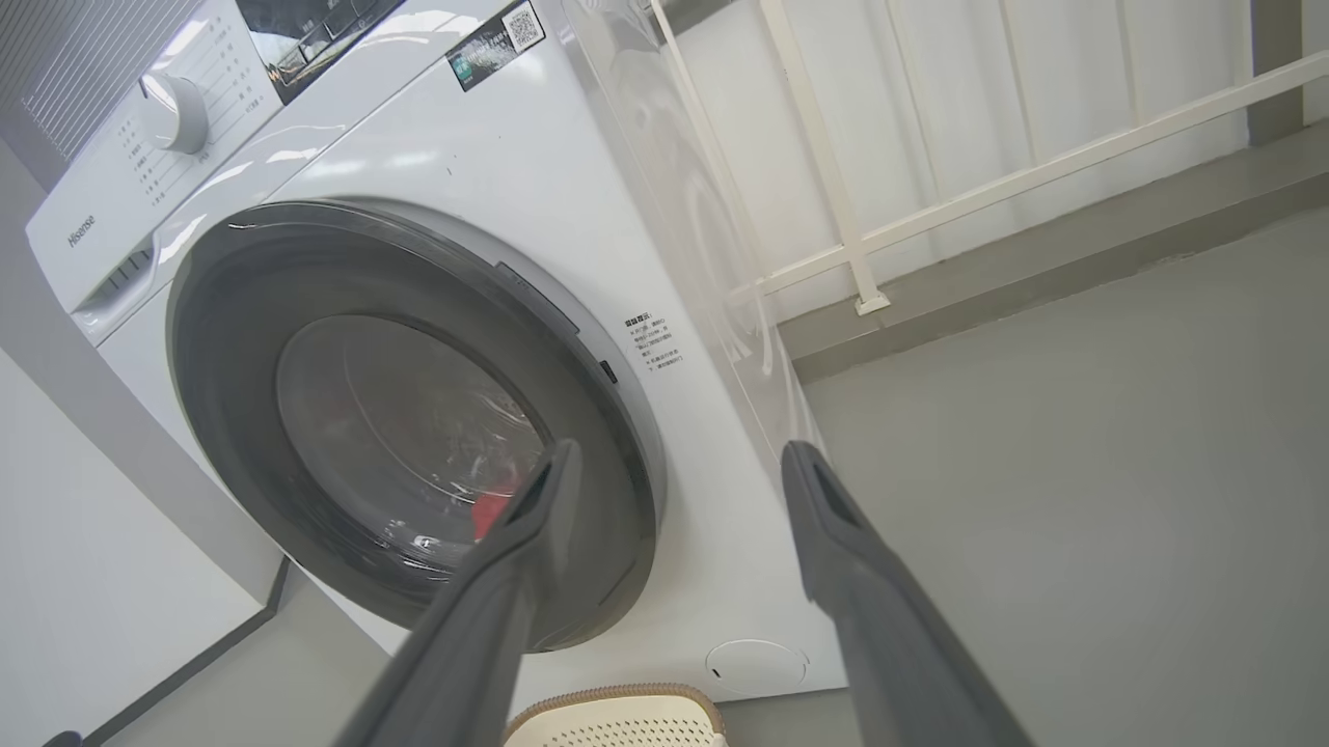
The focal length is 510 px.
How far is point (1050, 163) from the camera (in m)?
1.065
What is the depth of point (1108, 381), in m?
0.797
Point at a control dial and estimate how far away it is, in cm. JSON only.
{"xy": [172, 111], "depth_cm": 35.3}
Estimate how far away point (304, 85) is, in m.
0.343
